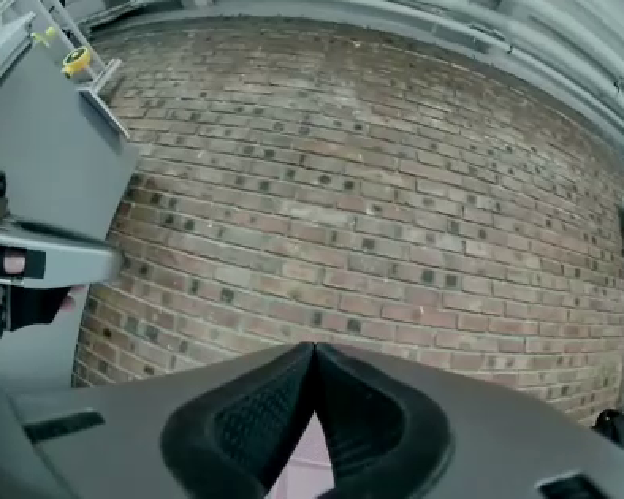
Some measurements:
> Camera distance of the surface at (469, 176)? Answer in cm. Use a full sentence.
The z-distance from the camera to the surface at (469, 176) is 74.4 cm.
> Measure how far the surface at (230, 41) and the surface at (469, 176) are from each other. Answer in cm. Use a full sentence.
The vector from the surface at (230, 41) to the surface at (469, 176) has a length of 124.9 cm.
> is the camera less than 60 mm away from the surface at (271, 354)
No.
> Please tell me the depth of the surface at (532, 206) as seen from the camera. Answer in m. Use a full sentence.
The surface at (532, 206) has a depth from the camera of 0.726 m.
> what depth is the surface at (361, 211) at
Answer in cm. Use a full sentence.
Relative to the camera, the surface at (361, 211) sits at a depth of 71.1 cm.
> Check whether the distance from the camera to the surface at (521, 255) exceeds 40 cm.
Yes.
